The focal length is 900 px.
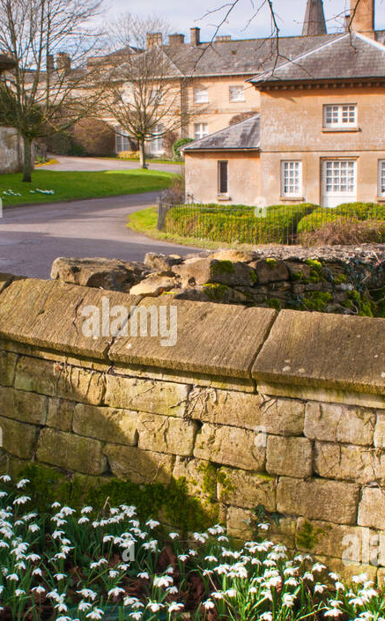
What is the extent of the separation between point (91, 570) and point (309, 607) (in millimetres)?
1043

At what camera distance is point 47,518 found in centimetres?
473

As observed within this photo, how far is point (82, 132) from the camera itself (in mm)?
65545

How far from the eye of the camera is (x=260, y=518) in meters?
4.27

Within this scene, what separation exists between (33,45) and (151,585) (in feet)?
112

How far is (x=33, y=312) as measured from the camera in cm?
501

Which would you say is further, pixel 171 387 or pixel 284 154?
pixel 284 154

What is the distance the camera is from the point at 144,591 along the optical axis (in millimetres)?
4142

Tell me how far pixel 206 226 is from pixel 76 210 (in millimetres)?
9513

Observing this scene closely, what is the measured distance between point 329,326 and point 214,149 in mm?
32606

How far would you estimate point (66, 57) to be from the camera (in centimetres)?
3744

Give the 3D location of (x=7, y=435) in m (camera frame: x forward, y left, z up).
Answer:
(5.17, 1.08, -0.73)

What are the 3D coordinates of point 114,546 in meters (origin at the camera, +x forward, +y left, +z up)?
(4.39, 0.39, -1.17)

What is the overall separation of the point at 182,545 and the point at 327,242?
1919 cm

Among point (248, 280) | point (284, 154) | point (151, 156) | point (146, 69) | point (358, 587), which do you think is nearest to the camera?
point (358, 587)

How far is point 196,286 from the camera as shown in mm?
6508

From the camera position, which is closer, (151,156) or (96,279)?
(96,279)

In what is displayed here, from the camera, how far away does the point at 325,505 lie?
4.11 metres

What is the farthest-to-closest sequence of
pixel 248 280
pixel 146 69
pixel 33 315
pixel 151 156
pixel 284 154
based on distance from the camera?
pixel 151 156 → pixel 146 69 → pixel 284 154 → pixel 248 280 → pixel 33 315

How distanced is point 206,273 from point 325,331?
2640 millimetres

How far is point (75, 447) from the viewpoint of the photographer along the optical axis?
485 cm

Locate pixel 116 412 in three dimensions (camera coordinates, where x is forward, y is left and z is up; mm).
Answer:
(4675, 397, -537)
